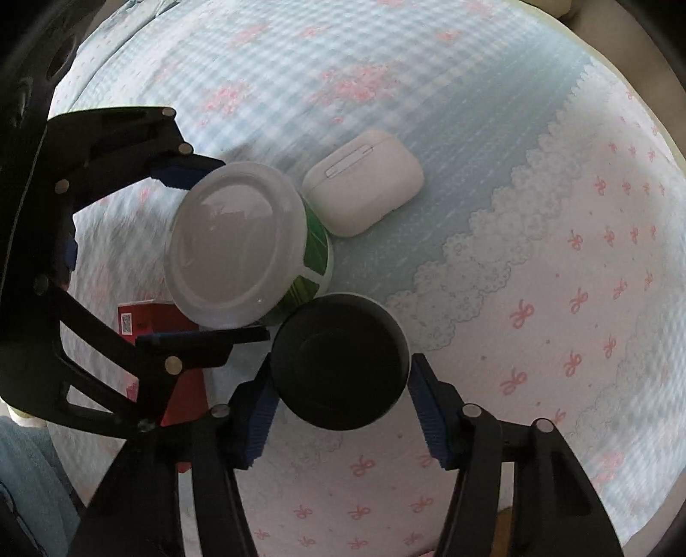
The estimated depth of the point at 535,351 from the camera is 11.0 centimetres.
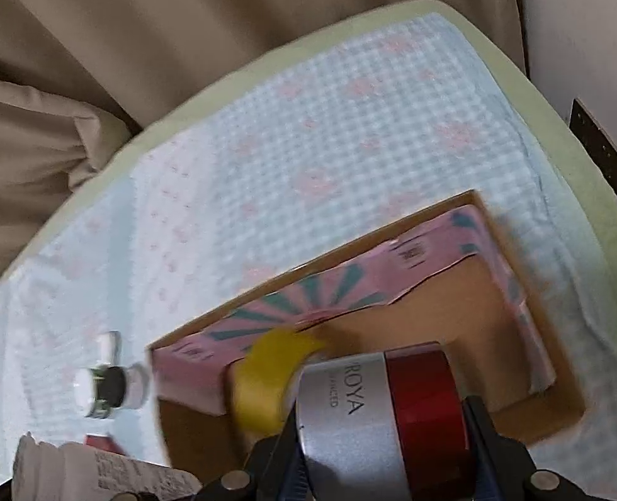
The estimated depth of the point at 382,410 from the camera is 8.7 centimetres.
